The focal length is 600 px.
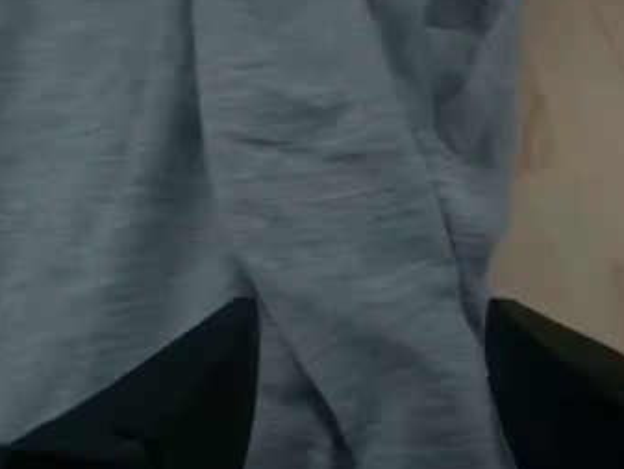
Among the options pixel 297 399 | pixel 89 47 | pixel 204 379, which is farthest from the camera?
pixel 89 47

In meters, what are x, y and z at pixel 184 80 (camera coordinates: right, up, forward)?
(-0.039, 0.047, 0.182)

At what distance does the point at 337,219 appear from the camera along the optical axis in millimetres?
159

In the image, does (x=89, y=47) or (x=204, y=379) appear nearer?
(x=204, y=379)

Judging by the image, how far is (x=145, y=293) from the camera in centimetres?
16.8

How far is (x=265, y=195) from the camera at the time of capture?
0.529 ft

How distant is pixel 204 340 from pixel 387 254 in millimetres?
79

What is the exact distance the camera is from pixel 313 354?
152mm

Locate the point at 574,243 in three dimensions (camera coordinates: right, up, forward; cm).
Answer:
(8.1, -0.3, 18.2)

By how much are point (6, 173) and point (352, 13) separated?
0.113m

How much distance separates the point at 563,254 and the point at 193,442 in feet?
0.473

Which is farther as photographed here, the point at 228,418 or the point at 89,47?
the point at 89,47

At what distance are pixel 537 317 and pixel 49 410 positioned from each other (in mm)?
128

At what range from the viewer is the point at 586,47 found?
0.201 metres

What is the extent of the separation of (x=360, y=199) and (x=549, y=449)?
0.290ft

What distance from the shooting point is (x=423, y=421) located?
0.147 metres

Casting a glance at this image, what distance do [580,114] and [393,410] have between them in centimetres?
11.7

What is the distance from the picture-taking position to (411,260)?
0.156 m

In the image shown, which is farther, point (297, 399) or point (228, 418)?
point (297, 399)

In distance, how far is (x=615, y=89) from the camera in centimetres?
19.6

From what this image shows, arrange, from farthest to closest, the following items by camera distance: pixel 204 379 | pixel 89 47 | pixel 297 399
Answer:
pixel 89 47, pixel 297 399, pixel 204 379

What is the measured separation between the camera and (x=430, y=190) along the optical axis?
0.526 feet

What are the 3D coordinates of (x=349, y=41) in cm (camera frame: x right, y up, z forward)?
(1.0, 5.4, 16.8)
